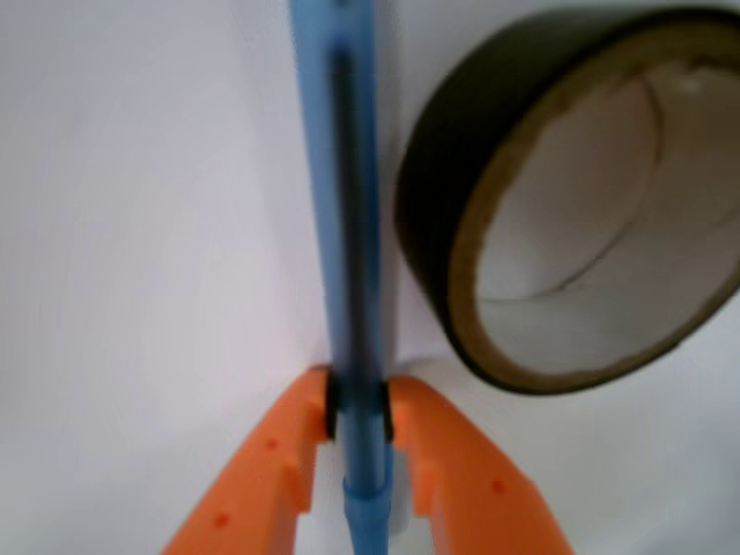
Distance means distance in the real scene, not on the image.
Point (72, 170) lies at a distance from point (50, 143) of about 7 mm.
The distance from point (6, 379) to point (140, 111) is 87 mm.
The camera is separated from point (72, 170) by 92 mm.
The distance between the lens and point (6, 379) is 110 mm.
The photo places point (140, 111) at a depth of 90 mm.
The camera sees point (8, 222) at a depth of 93 mm.
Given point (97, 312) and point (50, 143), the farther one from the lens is point (97, 312).
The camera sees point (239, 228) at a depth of 107 mm.
